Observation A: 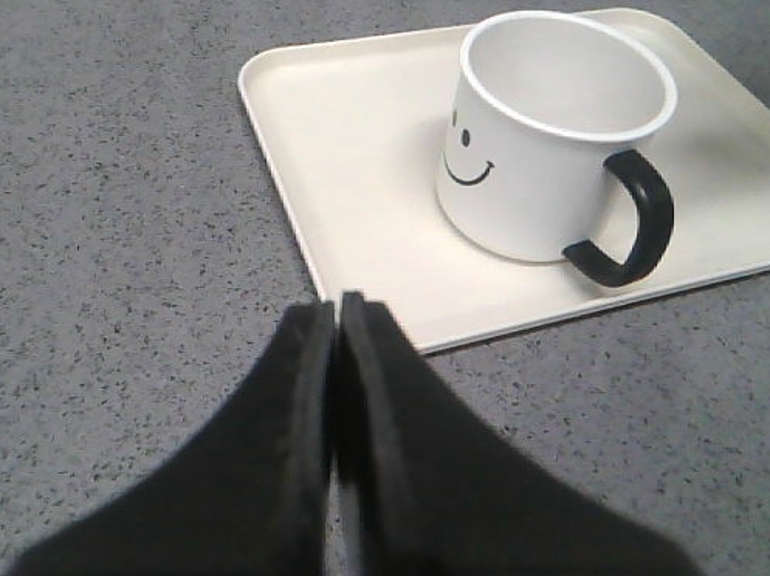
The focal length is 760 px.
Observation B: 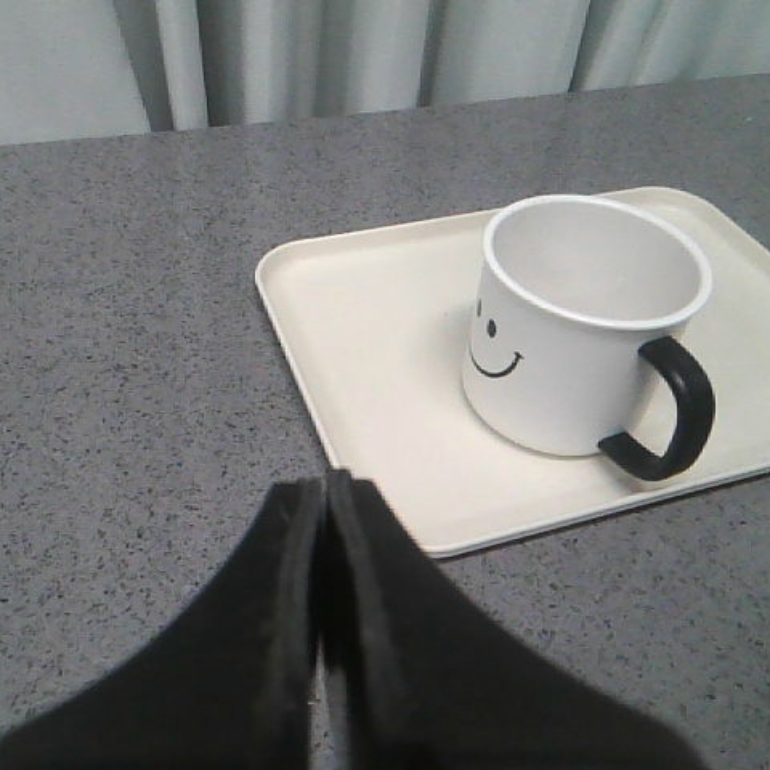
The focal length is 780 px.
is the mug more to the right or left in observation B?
right
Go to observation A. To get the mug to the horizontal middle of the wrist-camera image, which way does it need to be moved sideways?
left
